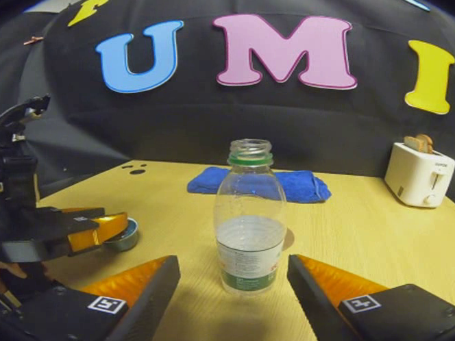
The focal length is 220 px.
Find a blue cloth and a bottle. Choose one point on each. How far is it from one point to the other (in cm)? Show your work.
Blue cloth: pixel (306, 190), depth ≈ 55.6 cm
Bottle: pixel (249, 205), depth ≈ 18.5 cm
Offset across the image ≈ 18.0 cm
Depth offset = 55.6 - 18.5 = 37.1 cm
Straight-line distance = sqrt(offset across the image^2 + depth offset^2) = sqrt(18.0^2 + 37.1^2) = 41.2 cm
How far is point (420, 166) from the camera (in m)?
0.394
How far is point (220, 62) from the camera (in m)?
0.521
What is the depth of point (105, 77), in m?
0.561
